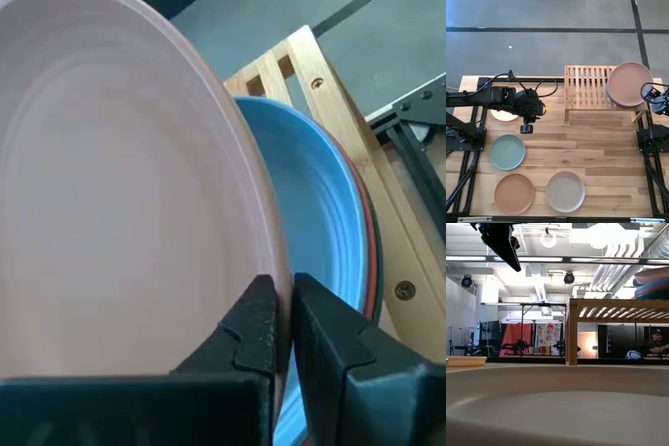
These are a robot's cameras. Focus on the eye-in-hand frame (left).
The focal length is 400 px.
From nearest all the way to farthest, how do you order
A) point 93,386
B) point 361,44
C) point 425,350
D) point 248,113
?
point 93,386, point 425,350, point 248,113, point 361,44

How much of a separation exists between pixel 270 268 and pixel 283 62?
8.69 inches

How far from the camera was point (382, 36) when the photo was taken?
154.1 centimetres

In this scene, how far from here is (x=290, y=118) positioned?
0.610 feet

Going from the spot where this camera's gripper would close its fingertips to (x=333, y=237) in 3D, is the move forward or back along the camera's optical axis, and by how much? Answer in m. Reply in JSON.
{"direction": "forward", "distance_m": 0.057}

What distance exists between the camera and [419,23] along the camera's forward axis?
57.59 inches

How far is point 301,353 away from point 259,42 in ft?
6.934

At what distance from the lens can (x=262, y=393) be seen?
0.034 meters

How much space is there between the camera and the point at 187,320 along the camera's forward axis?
0.139m

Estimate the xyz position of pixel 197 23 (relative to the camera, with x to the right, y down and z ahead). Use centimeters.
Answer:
(-14.8, -118.3, 239.9)

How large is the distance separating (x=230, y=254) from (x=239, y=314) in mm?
45

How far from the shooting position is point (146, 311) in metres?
0.148

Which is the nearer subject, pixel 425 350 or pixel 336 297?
pixel 336 297

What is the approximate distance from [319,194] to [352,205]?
0.084 ft

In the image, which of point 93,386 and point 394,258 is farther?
point 394,258

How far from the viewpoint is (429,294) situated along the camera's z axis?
0.178m

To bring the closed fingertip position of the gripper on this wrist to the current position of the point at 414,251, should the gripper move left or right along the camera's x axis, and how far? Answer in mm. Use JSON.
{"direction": "right", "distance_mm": 75}

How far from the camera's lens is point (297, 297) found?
89mm

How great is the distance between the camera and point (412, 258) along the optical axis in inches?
7.33

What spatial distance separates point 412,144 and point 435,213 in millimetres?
69

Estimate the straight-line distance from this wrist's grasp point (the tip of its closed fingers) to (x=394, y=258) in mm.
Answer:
105

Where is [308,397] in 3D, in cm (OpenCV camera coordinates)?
(1.8, 3.5, 8.0)

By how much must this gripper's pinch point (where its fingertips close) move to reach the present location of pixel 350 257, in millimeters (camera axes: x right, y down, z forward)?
(32, -6, 42)

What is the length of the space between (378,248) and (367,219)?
0.012 m

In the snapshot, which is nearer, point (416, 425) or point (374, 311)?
point (416, 425)

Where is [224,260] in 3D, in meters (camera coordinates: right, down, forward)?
(0.001, 0.012, 0.125)

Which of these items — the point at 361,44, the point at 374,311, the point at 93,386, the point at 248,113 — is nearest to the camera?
the point at 93,386
